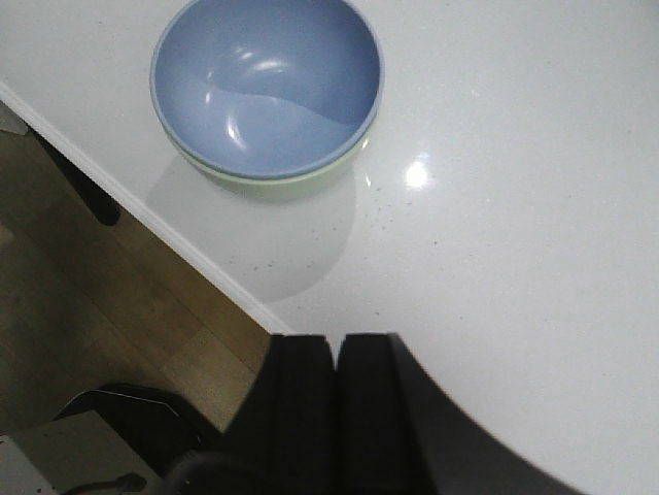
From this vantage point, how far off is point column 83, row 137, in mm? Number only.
368
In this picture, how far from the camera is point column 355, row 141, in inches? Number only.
11.4
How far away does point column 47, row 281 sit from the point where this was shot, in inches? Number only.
45.3
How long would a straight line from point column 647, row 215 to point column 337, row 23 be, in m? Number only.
0.240
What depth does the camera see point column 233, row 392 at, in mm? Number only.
1046
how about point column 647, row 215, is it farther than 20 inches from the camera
No.
